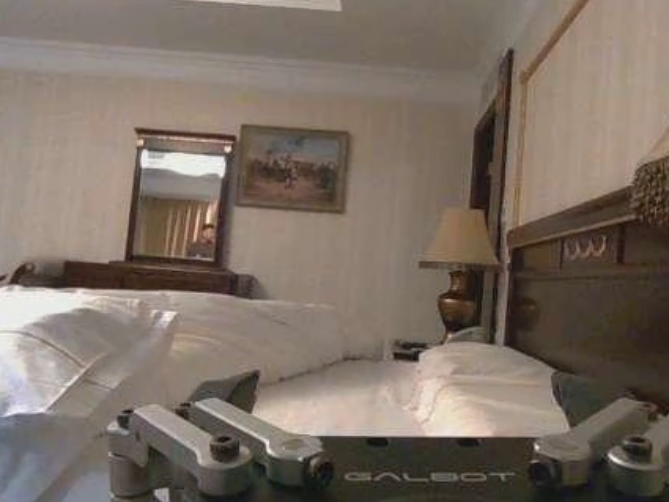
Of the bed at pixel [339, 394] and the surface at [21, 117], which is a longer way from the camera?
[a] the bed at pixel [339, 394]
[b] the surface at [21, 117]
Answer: [b] the surface at [21, 117]
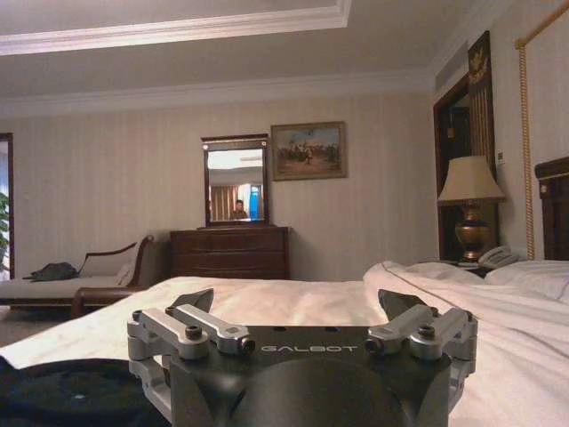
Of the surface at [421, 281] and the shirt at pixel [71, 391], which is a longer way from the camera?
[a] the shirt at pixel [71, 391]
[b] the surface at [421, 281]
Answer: [b] the surface at [421, 281]
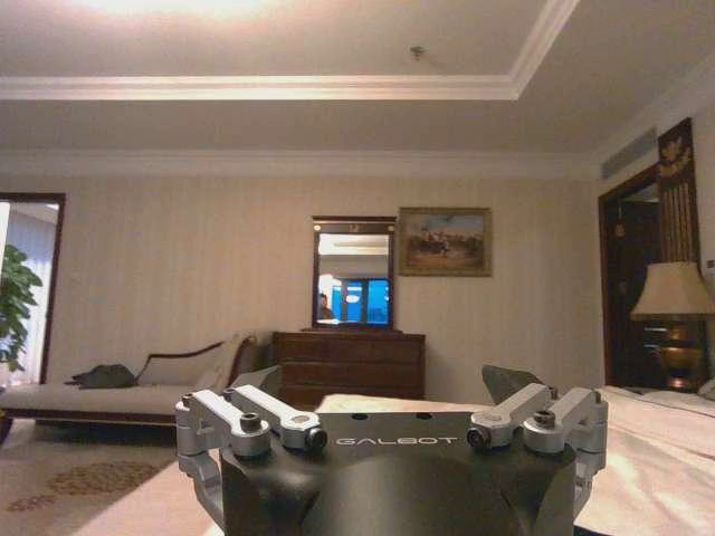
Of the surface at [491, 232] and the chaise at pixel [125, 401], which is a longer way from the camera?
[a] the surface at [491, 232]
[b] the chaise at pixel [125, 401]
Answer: [a] the surface at [491, 232]
